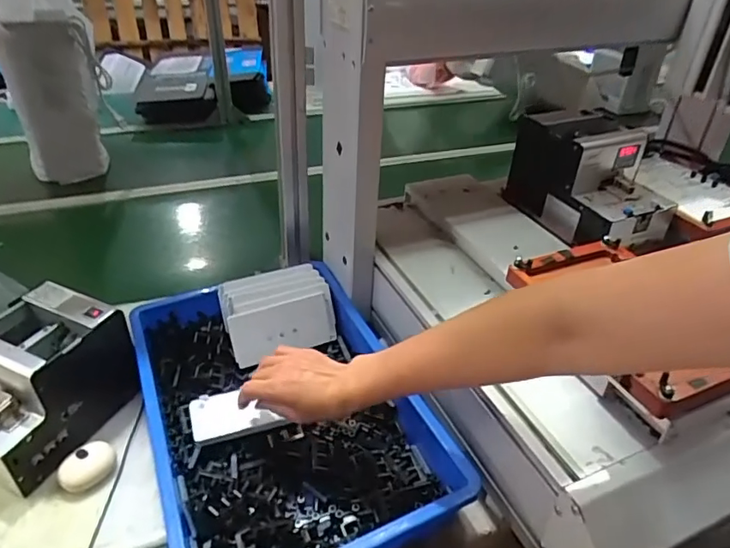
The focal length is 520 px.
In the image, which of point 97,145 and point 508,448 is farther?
point 97,145

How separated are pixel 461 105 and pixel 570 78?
1.151ft

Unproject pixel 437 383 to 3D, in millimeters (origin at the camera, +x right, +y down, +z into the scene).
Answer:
(65, 98, 475)

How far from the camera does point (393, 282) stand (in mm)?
689

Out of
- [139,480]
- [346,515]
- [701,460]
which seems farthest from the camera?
[139,480]

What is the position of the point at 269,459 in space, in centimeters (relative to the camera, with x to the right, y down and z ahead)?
(-10.9, 21.0, 60.4)

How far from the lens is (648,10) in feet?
2.15

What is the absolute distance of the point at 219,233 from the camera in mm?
1081

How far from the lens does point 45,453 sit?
22.96 inches

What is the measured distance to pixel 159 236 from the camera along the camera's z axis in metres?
1.18

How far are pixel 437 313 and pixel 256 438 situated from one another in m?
0.26

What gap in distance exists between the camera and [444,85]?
5.213ft

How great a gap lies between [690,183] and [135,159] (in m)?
1.26

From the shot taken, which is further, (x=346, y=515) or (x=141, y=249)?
(x=141, y=249)

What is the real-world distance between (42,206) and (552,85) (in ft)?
4.26

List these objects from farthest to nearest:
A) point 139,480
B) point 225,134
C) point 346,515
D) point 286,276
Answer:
point 225,134, point 286,276, point 139,480, point 346,515

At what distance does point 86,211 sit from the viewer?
3.604 feet

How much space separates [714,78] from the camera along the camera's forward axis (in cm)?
68.2

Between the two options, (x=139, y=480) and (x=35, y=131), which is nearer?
(x=139, y=480)

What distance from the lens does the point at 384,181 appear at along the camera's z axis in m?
1.30

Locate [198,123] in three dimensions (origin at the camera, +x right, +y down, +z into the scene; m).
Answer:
(-0.457, -0.415, 1.408)

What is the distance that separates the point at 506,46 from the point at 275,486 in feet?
1.88

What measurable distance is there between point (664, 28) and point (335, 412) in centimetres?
65.2
